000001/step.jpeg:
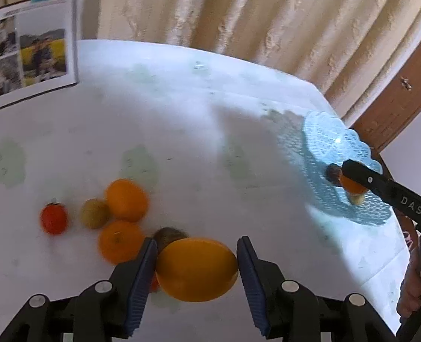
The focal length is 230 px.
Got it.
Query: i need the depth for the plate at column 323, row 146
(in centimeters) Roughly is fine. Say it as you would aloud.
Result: thirty-eight centimetres
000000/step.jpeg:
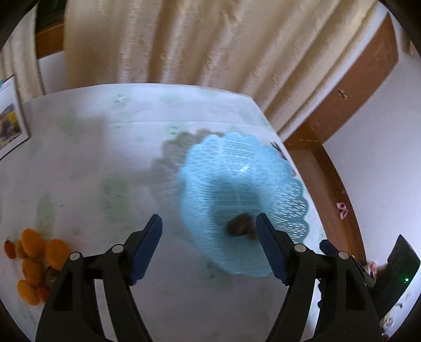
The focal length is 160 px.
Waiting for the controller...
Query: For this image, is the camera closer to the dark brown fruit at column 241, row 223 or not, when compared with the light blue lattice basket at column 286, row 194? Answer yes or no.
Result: yes
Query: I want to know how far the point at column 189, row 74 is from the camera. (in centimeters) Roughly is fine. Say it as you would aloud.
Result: fifty-five centimetres
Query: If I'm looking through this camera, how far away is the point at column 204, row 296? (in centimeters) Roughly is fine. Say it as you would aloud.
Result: sixteen centimetres
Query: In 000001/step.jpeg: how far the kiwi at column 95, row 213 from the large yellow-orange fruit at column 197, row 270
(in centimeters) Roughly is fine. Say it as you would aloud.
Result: twelve centimetres
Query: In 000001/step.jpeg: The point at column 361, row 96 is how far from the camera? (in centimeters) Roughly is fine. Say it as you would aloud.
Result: eighty-eight centimetres
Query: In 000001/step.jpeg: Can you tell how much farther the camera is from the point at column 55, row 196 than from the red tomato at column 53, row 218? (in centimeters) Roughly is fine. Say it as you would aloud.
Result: three centimetres
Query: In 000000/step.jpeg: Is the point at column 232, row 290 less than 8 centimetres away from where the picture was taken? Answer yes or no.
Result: no
